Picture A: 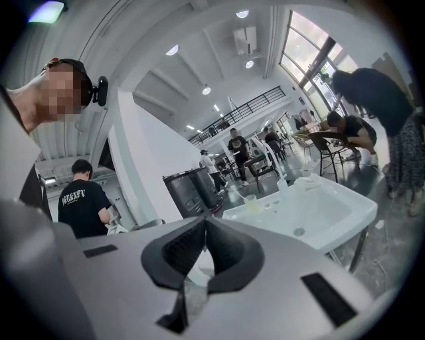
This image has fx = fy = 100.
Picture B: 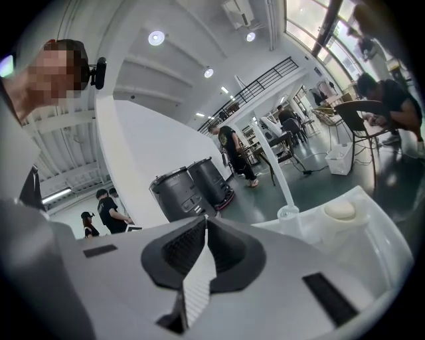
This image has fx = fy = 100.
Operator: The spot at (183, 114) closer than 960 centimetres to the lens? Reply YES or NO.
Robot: YES.
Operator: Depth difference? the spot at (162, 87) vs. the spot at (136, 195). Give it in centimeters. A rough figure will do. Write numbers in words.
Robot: Three hundred fifty-two centimetres.
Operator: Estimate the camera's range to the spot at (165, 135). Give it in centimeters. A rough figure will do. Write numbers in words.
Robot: Two hundred fifty-six centimetres.
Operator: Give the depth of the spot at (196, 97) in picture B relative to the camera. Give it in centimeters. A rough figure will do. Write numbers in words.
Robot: Five hundred ninety-six centimetres.
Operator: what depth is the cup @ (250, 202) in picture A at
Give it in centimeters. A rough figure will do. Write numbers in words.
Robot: Fifty-six centimetres.
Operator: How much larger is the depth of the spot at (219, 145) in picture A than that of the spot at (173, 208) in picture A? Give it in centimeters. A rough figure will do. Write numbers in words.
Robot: Five hundred fifty-five centimetres.
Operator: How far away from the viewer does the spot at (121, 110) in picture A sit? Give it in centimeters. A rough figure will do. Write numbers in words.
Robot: Eighty centimetres.
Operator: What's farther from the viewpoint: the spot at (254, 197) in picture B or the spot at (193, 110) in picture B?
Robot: The spot at (193, 110) in picture B.
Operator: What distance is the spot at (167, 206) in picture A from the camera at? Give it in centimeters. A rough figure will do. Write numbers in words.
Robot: Eighty-eight centimetres.
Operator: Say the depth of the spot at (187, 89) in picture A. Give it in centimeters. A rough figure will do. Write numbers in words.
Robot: Four hundred ninety-nine centimetres.
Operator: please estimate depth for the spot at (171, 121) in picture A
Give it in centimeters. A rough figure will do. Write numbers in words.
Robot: Six hundred seventy-two centimetres.
